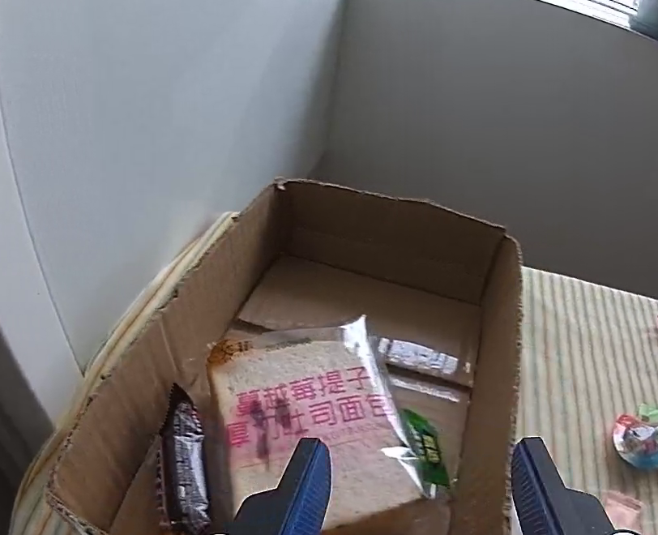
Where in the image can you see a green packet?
(425, 452)

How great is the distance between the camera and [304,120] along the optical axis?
25.05 inches

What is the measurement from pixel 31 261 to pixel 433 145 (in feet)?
2.205

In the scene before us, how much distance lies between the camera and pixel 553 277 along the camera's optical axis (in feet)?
1.245

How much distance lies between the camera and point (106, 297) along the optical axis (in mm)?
278

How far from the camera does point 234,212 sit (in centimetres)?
44.9

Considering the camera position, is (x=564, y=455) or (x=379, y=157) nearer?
(x=564, y=455)

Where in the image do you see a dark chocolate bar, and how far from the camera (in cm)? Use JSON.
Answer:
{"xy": [182, 471], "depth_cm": 19.2}

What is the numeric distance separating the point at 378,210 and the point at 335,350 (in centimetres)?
12.6

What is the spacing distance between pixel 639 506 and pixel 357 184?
0.695m

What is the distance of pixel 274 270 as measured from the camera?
13.83 inches

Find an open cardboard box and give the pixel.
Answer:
(500,351)

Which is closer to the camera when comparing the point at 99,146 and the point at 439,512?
the point at 439,512

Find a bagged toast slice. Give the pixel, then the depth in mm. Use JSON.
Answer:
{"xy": [301, 422], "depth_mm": 212}

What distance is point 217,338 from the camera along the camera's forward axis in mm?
293

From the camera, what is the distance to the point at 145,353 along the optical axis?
222 millimetres

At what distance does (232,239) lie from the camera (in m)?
0.291

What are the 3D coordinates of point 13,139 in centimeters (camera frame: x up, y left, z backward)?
(5.6, 13.4, -17.4)

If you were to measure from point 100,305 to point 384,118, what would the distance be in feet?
1.956

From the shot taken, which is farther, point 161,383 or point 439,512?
point 161,383

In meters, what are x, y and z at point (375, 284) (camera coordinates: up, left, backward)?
(-0.012, -0.033, -0.351)
